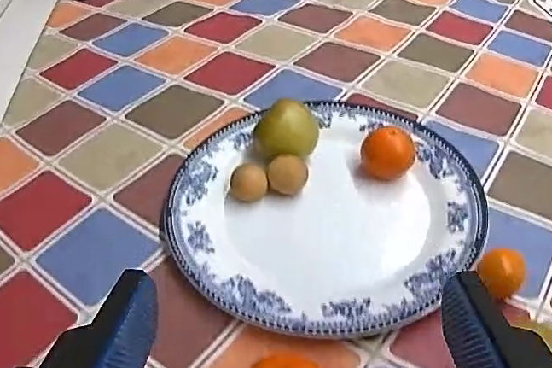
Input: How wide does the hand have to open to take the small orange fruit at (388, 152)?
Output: About 3.9 centimeters
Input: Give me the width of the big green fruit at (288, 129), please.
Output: About 4.7 centimeters
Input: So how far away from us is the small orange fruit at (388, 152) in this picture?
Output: About 37.3 centimeters
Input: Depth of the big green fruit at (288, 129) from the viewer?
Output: About 37.5 centimeters
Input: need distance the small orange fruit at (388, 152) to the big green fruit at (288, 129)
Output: About 7.3 centimeters
